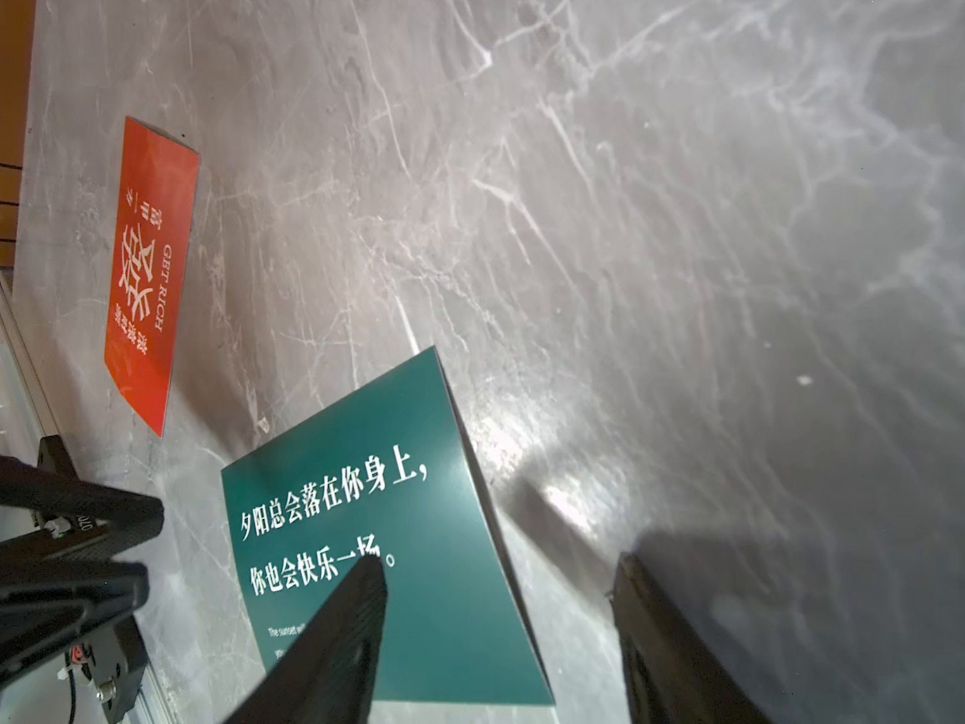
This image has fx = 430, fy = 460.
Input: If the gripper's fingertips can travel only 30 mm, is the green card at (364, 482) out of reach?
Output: yes
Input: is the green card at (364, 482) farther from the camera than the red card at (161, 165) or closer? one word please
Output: closer
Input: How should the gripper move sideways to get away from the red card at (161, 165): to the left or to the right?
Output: right
